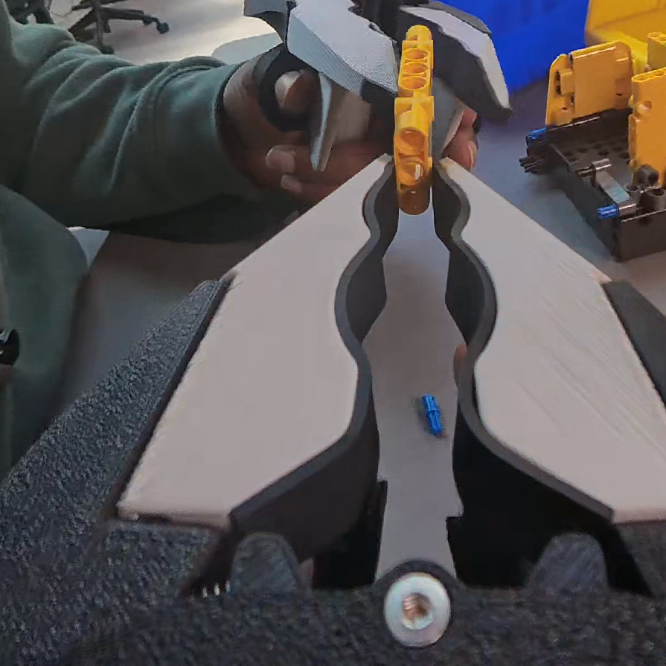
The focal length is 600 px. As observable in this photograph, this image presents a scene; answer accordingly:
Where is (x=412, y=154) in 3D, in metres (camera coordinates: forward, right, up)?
(0.125, 0.018, 0.040)

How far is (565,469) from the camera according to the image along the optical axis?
68 mm

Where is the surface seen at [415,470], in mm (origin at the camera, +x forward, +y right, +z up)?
(223, 32, -45)

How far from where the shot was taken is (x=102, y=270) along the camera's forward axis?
1.239ft

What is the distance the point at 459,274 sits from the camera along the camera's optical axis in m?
0.103

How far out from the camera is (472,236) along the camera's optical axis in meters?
0.102

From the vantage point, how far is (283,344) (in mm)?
87

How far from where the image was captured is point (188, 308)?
0.313ft

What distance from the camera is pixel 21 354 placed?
28.8 centimetres

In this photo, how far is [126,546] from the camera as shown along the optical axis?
0.226 ft

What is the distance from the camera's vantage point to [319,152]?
0.207m
